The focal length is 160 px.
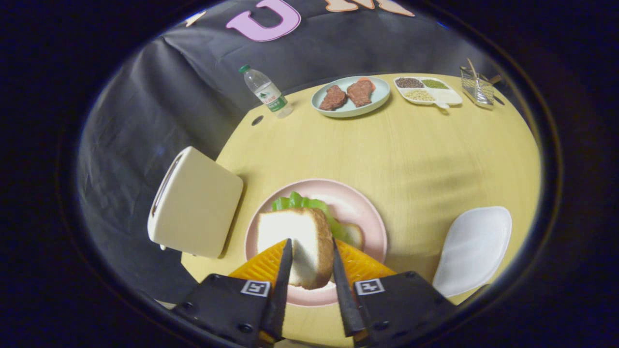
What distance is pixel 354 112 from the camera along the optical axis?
29.4 centimetres

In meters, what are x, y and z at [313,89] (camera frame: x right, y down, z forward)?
(0.000, -0.381, 0.488)

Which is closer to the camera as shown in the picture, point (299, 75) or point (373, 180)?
point (373, 180)

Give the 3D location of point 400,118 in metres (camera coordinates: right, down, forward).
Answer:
(0.172, -0.142, 0.259)

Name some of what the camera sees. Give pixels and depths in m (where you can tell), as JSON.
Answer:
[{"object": "wire basket", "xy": [478, 87]}, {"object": "pink plate", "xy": [360, 212], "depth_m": 0.192}, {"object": "bottle", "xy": [266, 92], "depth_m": 0.361}, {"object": "green plate", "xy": [349, 111], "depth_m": 0.294}, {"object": "toaster", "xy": [196, 203], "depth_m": 0.227}, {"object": "white tray", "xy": [476, 249]}]

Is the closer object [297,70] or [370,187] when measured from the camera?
[370,187]

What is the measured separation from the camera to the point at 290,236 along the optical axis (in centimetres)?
14.2

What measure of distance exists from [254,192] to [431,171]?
1.052ft

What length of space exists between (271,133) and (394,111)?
328 millimetres

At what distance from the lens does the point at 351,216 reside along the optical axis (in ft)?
0.647

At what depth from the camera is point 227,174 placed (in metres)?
0.295

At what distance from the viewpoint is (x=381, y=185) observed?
0.682 feet

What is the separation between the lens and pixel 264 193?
11.71 inches

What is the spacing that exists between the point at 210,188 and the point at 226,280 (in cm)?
24.8

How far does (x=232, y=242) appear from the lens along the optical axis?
262 mm

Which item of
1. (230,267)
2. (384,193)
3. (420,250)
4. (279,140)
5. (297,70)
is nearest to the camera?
(420,250)

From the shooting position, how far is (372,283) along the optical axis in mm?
64

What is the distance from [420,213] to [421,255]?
6.3 cm
